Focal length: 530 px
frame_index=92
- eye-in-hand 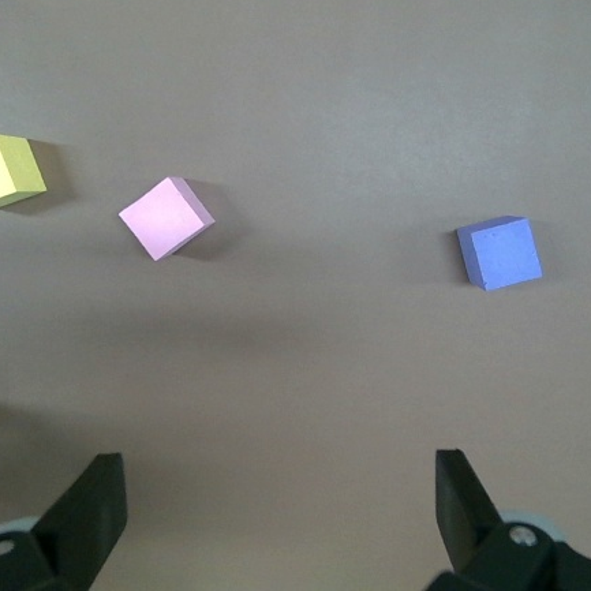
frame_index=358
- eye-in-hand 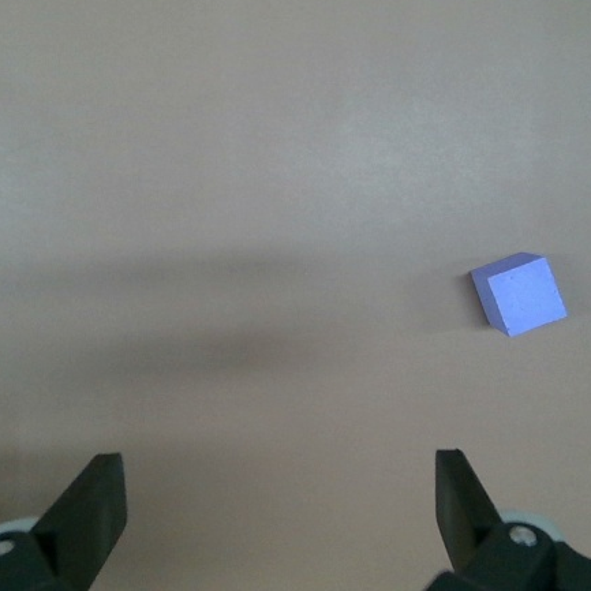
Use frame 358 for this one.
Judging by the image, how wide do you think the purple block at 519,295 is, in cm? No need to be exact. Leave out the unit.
8

